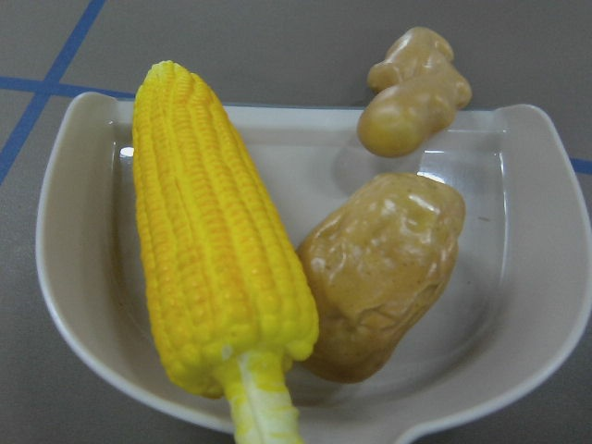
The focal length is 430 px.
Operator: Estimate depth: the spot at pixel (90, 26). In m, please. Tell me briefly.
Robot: Roughly 0.300 m.
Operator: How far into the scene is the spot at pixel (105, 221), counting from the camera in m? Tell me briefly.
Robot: About 0.216 m from the camera.
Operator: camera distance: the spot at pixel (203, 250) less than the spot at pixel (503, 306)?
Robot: Yes
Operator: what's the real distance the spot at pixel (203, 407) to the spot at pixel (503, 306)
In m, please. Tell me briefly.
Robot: Around 0.149 m.
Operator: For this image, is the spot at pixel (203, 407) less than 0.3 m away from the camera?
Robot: Yes
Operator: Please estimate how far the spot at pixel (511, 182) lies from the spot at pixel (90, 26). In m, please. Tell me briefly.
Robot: About 0.295 m, straight-line.
